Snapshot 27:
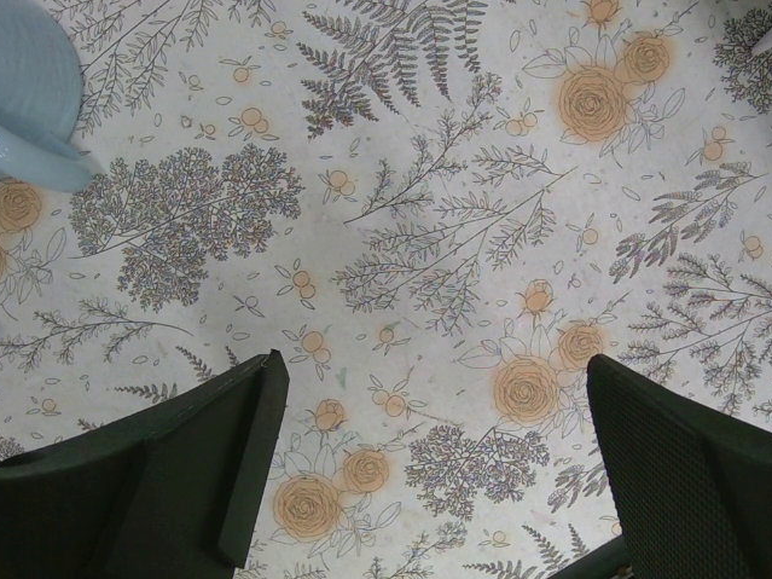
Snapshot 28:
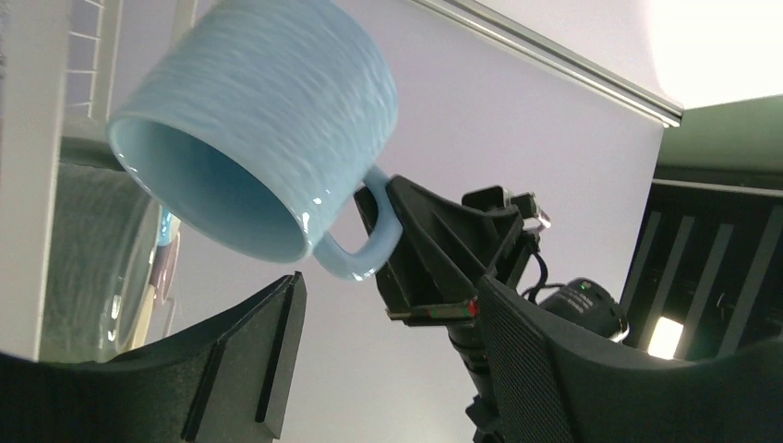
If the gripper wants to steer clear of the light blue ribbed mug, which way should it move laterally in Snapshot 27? right
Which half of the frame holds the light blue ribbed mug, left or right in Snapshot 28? left
